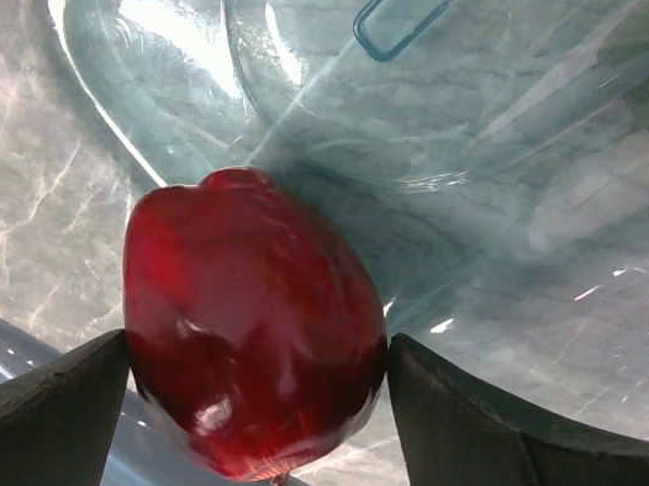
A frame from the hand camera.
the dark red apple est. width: 69 mm.
